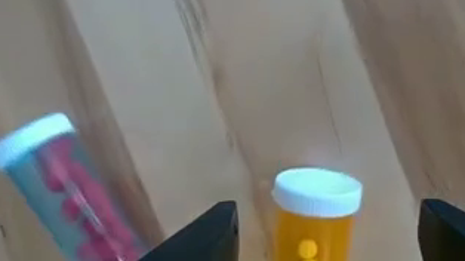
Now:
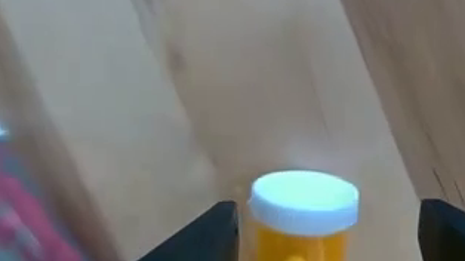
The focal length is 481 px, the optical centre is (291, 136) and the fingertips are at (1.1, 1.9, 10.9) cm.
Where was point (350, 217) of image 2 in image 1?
[356, 205]
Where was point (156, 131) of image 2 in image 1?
[198, 131]
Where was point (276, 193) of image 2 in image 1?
[294, 185]
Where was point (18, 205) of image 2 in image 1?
[84, 188]
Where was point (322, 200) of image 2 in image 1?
[331, 190]
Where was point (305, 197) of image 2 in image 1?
[318, 187]
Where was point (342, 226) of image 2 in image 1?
[349, 211]
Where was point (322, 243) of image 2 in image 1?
[331, 227]
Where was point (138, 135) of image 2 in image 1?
[184, 134]
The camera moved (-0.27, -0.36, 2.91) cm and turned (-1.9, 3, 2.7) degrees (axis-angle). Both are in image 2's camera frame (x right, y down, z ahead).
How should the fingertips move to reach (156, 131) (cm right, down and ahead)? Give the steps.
In image 1: (198, 131)
Lens distortion: small
With the camera's turn undone = (198, 131) rotated by (1.9, -3, -2.7) degrees = (171, 120)
Shift in x = 171 − 156 = 15 px
Pixels from centre = 171 − 291 = -120 px
Depth = (focal length × move right − pixels from centre × move ahead) ÷ shift = (481 × (-0.27) − (-120) × 2.91) ÷ 15 = (-129.87 − (-349.2)) ÷ 15 = 219.33 ÷ 15 = 14.6 cm
Right of the camera = (x − centre x) × depth ÷ focal length = (156 − 291) × 14.6 ÷ 481 = -4.1 cm
Down from the camera = (y − centre y) × depth ÷ focal length = (131 − 136) × 14.6 ÷ 481 = -0.2 cm
Offset = (right, down, depth) − fingertips = (-4.1, -0.2, 14.6) − (1.1, 1.9, 10.9) = (-5.2, -2.1, 3.7) cm
If I closed now, would that point be between the fingertips? no
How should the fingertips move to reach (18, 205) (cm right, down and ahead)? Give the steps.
In image 1: (84, 188)
Lens distortion: small
With the camera's turn undone = (84, 188) rotated by (1.9, -3, -2.7) degrees = (57, 183)
Shift in x = 57 − 18 = 39 px
Pixels from centre = 57 − 291 = -234 px
Depth = (focal length × move right − pixels from centre × move ahead) ÷ shift = (481 × (-0.27) − (-234) × 2.91) ÷ 39 = (-129.87 − (-680.94)) ÷ 39 = 551.07 ÷ 39 = 14.1 cm
Right of the camera = (x − centre x) × depth ÷ focal length = (18 − 291) × 14.1 ÷ 481 = -8.0 cm
Down from the camera = (y − centre y) × depth ÷ focal length = (205 − 136) × 14.1 ÷ 481 = 2.0 cm
Offset = (right, down, depth) − fingertips = (-8.0, 2.0, 14.1) − (1.1, 1.9, 10.9) = (-9.1, 0.1, 3.2) cm
If I closed now, would that point be between the fingertips? no
